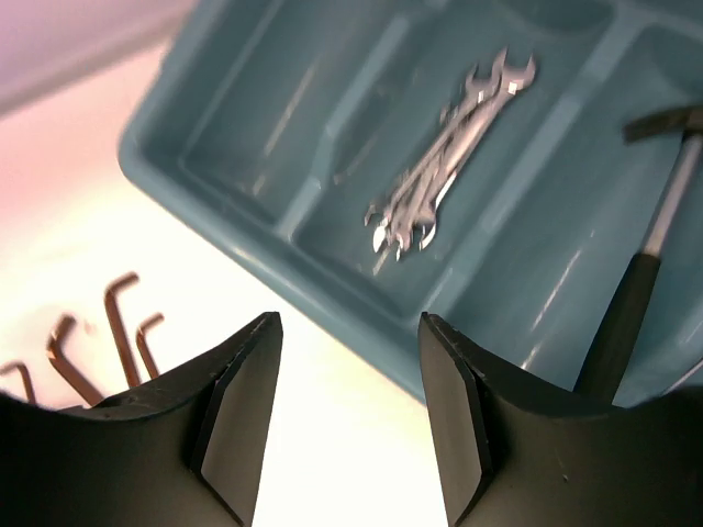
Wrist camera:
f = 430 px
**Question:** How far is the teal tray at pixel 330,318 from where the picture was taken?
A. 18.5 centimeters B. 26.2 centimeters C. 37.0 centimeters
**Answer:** B. 26.2 centimeters

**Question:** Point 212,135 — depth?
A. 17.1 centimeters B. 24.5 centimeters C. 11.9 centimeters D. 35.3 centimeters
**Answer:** D. 35.3 centimeters

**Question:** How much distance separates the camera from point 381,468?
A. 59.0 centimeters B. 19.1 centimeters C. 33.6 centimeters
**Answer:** C. 33.6 centimeters

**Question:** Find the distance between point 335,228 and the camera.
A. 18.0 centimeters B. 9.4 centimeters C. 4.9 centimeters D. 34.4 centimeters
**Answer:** D. 34.4 centimeters

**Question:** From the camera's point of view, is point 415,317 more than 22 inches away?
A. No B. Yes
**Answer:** A. No

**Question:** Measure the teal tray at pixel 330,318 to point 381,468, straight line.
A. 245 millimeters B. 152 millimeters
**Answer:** B. 152 millimeters

